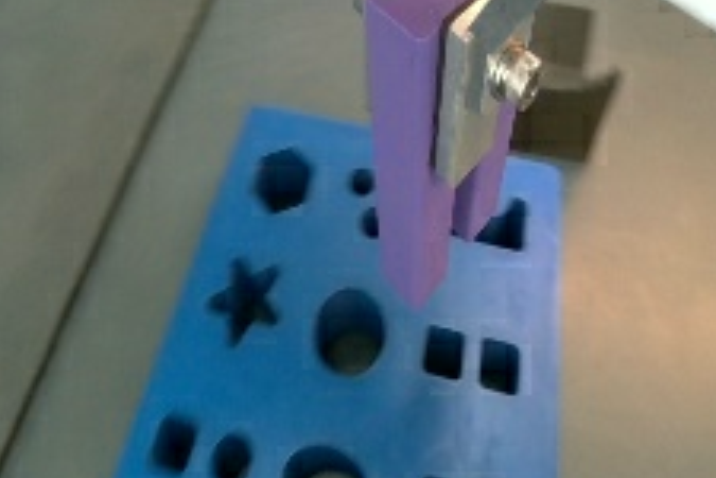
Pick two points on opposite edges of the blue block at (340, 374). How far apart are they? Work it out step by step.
True size ~ 22.4 cm
Opposite edges: (168, 339), (555, 418)
Size in the image = sqrt((555 - 168)**2 + (418 - 339)**2) = 395 px
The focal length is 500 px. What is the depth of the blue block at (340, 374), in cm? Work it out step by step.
Distance = focal length * true size / size in the image = 500 * 22.4 / 395 = 28.4 cm
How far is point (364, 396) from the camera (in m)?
0.279
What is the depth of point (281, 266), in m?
0.313
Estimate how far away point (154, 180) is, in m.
0.402
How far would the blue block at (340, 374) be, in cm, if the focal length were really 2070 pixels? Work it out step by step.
Distance = focal length * true size / size in the image = 2070 * 22.4 / 395 = 117.4 cm
